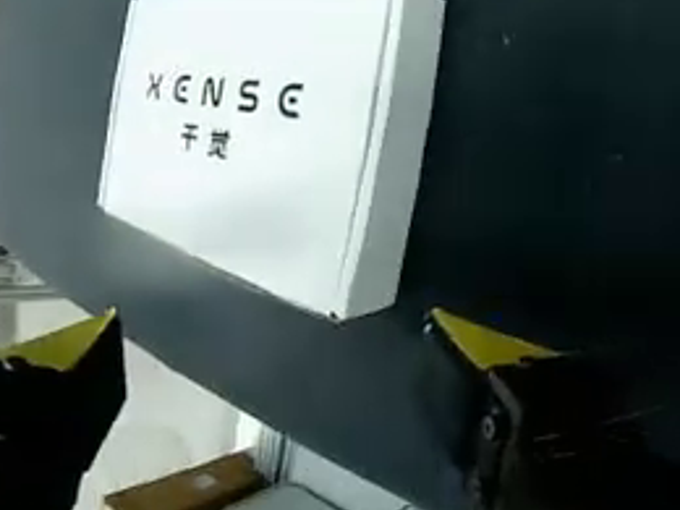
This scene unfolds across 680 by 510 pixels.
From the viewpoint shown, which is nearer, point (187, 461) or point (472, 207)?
point (472, 207)

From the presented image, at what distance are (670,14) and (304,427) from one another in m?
0.258

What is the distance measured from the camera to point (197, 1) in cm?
25.5

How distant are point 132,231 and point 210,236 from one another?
145mm

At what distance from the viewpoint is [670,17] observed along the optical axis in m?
0.166

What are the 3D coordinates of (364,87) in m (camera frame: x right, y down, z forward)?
(0.010, -0.063, 0.202)

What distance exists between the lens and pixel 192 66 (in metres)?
0.260

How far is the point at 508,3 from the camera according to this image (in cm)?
20.5

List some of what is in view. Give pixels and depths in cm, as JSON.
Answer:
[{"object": "box", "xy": [273, 168], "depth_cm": 23.1}]

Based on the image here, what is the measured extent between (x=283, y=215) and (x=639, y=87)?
15.2 centimetres

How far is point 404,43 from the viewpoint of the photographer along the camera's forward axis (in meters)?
0.198

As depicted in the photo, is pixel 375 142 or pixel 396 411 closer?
pixel 375 142

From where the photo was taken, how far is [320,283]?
0.724 ft

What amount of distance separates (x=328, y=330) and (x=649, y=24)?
200mm

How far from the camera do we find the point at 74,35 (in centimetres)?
43.0

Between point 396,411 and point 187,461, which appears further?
point 187,461

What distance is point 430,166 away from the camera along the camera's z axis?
23.4cm

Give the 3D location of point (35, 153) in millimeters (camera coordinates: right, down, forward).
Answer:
(-304, -91, 484)
